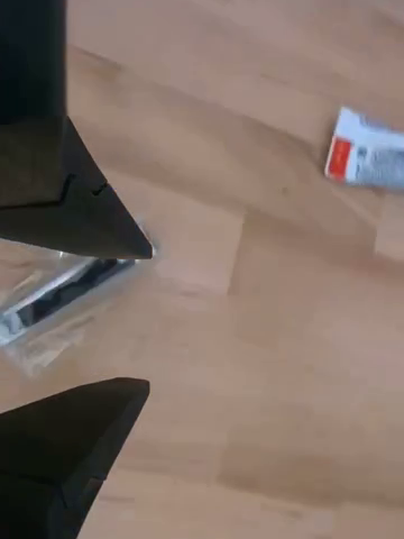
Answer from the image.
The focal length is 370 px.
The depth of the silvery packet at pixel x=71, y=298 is 0.157 m.
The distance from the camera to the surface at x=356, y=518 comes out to 0.184 m.
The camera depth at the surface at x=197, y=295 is 0.173 m.
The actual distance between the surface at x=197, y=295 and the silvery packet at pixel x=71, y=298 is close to 0.057 m.
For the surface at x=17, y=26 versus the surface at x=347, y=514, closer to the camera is the surface at x=17, y=26.
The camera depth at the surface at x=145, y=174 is 0.171 m.
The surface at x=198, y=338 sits 0.171 m from the camera.
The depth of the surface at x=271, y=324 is 0.181 m.
